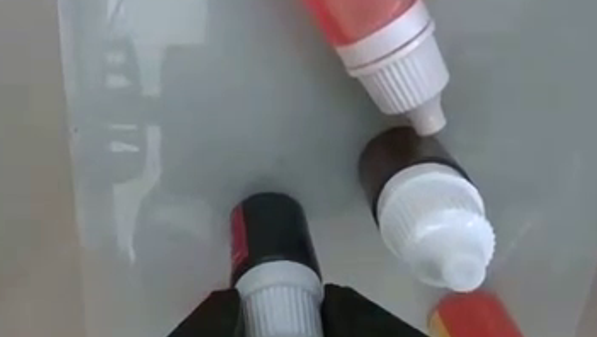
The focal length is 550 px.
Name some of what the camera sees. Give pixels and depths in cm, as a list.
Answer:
- small dark bottle (274,242): 10.6 cm
- white cap (422,199): 9.2 cm

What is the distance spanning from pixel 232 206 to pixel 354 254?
0.097ft

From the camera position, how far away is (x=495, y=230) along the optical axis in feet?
0.423

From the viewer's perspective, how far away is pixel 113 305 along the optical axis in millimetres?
129

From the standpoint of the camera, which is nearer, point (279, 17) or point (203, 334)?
point (203, 334)

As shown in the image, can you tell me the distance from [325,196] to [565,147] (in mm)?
51

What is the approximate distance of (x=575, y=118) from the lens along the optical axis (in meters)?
0.122

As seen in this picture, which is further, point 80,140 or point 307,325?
point 80,140

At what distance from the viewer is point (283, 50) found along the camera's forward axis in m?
0.113

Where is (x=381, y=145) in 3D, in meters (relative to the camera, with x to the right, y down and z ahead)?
(0.016, -0.004, 0.111)

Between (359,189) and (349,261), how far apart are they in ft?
0.060

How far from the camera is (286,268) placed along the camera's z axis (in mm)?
98

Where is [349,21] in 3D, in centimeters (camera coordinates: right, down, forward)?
(0.8, -2.4, 9.6)

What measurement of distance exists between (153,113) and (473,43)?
0.066 meters

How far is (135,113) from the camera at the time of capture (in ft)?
0.371

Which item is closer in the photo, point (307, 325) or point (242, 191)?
point (307, 325)

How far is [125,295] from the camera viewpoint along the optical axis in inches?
5.07

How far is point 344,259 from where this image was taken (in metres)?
0.126
